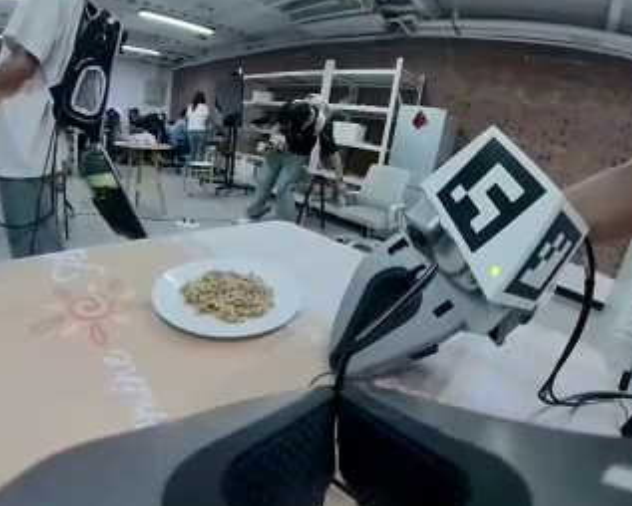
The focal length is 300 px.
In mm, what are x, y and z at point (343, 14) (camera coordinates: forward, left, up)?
(3111, -324, 2993)

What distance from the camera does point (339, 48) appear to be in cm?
380.2

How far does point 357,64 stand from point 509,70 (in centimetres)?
199.4

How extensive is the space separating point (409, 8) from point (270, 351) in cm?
402.4

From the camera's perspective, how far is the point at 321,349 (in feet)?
0.87

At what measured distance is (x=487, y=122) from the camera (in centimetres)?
284.2

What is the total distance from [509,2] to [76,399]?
4057 millimetres

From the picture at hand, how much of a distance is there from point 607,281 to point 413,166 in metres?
2.28

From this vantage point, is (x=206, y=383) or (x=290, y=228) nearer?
(x=206, y=383)

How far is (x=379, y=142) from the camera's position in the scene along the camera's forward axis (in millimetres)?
3476

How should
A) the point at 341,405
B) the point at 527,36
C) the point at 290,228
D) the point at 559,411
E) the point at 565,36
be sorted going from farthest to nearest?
1. the point at 527,36
2. the point at 565,36
3. the point at 290,228
4. the point at 559,411
5. the point at 341,405

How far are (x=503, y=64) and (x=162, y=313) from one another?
3848 millimetres

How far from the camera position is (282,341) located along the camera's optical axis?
0.27m

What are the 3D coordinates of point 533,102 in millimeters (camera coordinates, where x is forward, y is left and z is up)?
(2476, -2276, 1573)

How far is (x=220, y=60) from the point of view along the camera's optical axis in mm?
5074

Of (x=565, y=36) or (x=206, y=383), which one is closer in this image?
(x=206, y=383)

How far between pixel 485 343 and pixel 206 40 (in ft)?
20.33

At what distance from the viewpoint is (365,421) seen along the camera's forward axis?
9.0 centimetres

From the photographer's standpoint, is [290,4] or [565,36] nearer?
[565,36]

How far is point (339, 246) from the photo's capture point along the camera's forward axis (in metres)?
0.54

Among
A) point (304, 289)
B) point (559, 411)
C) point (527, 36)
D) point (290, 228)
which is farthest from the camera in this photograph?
point (527, 36)

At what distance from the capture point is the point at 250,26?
4.10m

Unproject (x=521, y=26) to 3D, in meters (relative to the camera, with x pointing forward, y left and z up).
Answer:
(2.188, -2.083, 2.308)
